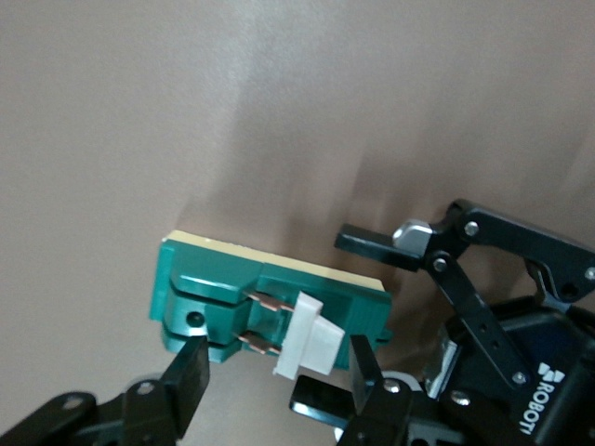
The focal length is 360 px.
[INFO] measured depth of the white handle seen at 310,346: 16.0cm.
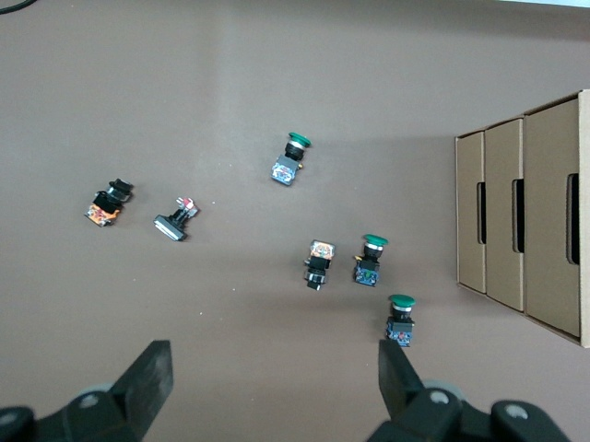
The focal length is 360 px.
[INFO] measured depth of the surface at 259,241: 58.0cm.
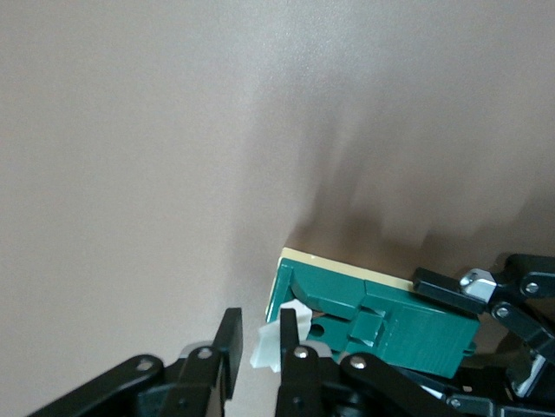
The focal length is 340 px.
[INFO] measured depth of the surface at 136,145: 21.2cm.
